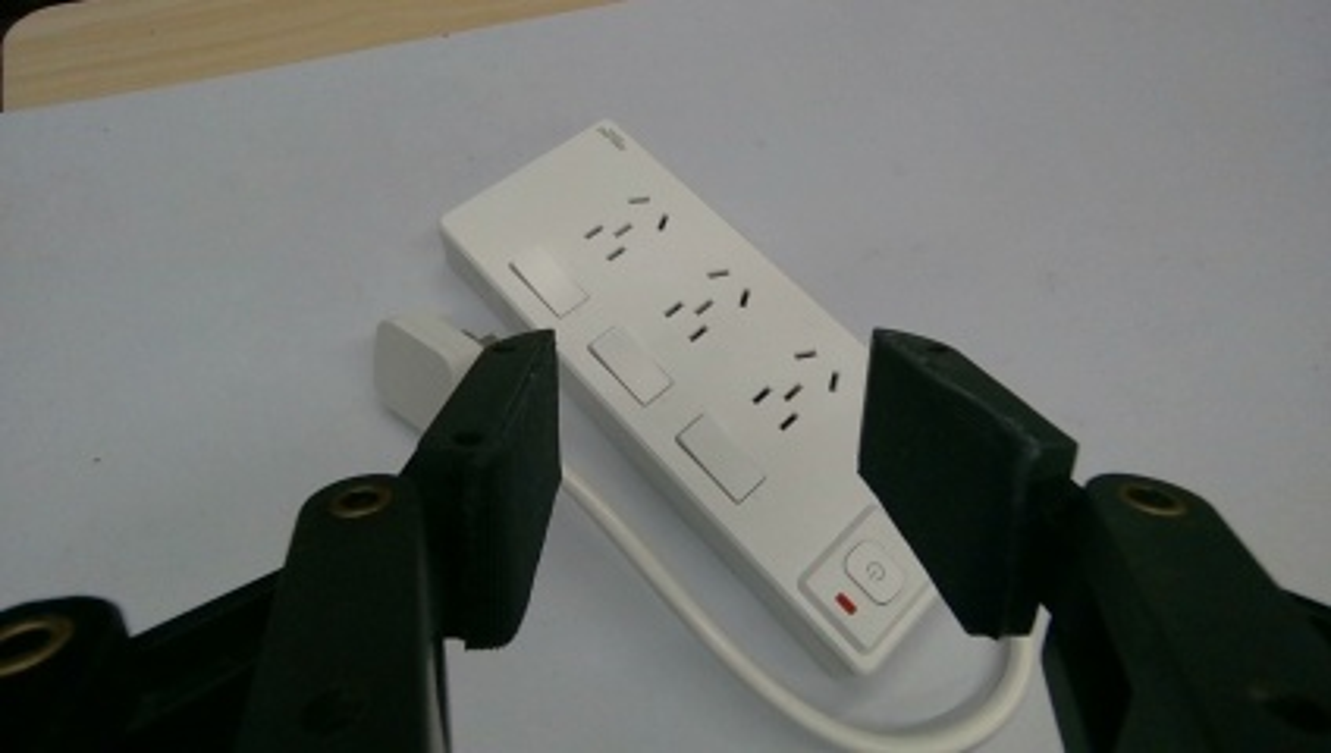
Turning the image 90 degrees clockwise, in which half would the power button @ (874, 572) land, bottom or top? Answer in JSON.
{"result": "bottom"}

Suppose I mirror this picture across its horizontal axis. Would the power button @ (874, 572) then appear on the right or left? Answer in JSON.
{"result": "right"}

